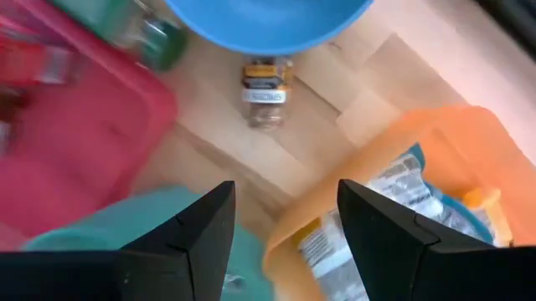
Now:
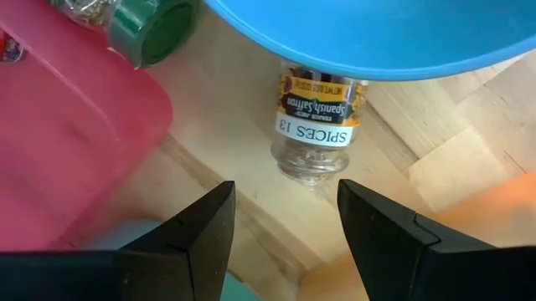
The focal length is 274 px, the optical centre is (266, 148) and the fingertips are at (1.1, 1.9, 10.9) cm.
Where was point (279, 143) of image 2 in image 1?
[246, 107]
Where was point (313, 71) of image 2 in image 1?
[256, 60]
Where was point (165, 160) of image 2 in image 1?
[174, 140]
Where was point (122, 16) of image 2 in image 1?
[148, 45]
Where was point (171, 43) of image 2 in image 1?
[173, 58]
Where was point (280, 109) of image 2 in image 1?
[242, 87]
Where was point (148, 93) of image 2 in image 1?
[161, 92]
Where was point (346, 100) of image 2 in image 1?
[276, 74]
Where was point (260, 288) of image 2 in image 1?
[252, 228]
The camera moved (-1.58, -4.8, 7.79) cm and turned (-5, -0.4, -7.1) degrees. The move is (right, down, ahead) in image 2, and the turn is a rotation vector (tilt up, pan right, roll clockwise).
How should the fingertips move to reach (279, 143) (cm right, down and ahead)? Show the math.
Match in image 1: (246, 107)
Lens distortion: small
With the camera's turn undone = (246, 107) rotated by (5, 0.4, 7.1) degrees = (254, 80)
Disparity in y = 80 - 143 = -63 px
Pixels from centre = 80 - 148 = -68 px
Depth = (focal length · move down - pixels from centre · move ahead) / disparity = (274 · (-4.8) - (-68) · 7.79) / (-63) = (-1315.2 - (-529.72)) / (-63) = -785.48 / (-63) = 12.5 cm
Right of the camera = (x - centre x) · depth / focal length = (279 - 266) · 12.5 / 274 = 0.6 cm
Down from the camera = (y - centre y) · depth / focal length = (143 - 148) · 12.5 / 274 = -0.2 cm
From the fingertips = (right, down, depth) - fingertips = (0.6, -0.2, 12.5) - (1.1, 1.9, 10.9) = (-0.5, -2.1, 1.6) cm
If I closed now, would that point be between the fingertips? no
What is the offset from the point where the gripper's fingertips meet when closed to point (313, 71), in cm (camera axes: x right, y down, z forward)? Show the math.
Match in image 1: (256, 60)
Lens distortion: small
With the camera's turn undone = (256, 60) rotated by (5, 0.4, 7.1) degrees = (270, 32)
Disparity in x = 270 - 313 = -43 px
Pixels from centre = 270 - 266 = 4 px
Depth = (focal length · move right - pixels from centre · move ahead) / disparity = (274 · (-1.58) - 4 · 7.79) / (-43) = (-432.92 - 31.16) / (-43) = -464.08 / (-43) = 10.8 cm
Right of the camera = (x - centre x) · depth / focal length = (313 - 266) · 10.8 / 274 = 1.9 cm
Down from the camera = (y - centre y) · depth / focal length = (71 - 148) · 10.8 / 274 = -3.0 cm
From the fingertips = (right, down, depth) - fingertips = (1.9, -3.0, 10.8) - (1.1, 1.9, 10.9) = (0.8, -4.9, -0.1) cm
If I closed now, would that point be between the fingertips? no
